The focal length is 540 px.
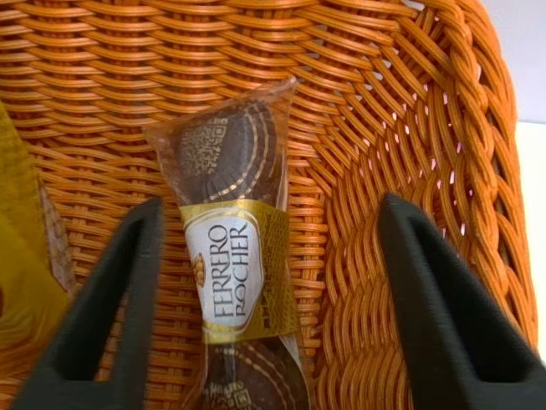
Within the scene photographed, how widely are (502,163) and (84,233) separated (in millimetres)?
150

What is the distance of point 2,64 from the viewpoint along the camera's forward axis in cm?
19.6

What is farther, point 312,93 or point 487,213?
point 312,93

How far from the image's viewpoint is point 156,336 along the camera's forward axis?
19.9cm

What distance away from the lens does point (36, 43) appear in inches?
7.54

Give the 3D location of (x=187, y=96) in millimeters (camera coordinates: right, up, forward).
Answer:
(-33, 41, 208)

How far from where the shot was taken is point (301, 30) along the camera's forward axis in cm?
19.0

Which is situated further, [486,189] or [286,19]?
[286,19]

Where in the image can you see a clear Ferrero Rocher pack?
(237, 282)

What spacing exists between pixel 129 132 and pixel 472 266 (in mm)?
142

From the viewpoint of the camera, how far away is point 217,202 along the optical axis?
0.560 ft

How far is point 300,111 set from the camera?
215 mm

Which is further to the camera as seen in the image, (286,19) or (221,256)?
(286,19)

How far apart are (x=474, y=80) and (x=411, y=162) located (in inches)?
1.16

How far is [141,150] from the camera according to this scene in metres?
0.225

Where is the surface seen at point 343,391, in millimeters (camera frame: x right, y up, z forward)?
(22, -60, 175)

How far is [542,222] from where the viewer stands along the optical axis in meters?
0.247

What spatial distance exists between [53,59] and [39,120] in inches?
1.18
